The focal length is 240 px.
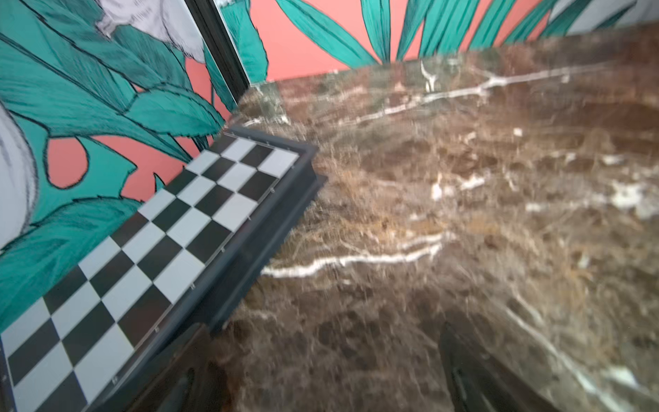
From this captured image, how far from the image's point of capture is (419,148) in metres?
0.23

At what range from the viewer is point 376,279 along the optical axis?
0.17 metres

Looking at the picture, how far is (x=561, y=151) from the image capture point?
0.20 m

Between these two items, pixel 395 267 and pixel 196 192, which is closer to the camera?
pixel 395 267

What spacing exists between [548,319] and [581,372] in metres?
0.02

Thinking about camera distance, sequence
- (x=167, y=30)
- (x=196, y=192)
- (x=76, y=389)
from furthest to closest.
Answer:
(x=167, y=30)
(x=196, y=192)
(x=76, y=389)

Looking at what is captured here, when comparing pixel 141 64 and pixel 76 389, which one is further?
pixel 141 64

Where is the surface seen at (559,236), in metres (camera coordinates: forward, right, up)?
(0.158, 0.149, -0.018)

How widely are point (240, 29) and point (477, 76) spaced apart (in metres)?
0.37

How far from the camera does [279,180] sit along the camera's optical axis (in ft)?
0.64

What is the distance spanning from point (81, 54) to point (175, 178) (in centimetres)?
16.6

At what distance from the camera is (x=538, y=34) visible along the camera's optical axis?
1.099 ft

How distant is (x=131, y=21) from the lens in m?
0.28

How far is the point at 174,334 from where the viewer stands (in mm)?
140

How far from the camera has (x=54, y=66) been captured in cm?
21.5

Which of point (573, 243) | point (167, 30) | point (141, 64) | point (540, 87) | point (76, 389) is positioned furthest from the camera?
point (167, 30)

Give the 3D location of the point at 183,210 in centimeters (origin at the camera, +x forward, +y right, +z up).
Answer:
(19.7, -12.5, -0.4)

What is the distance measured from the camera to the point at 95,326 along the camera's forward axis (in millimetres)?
149

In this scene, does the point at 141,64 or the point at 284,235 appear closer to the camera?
the point at 284,235

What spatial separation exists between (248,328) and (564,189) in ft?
0.80

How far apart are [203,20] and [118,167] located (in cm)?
26.6

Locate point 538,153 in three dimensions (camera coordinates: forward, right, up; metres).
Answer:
(0.200, 0.172, 0.041)

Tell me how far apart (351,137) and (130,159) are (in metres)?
0.27
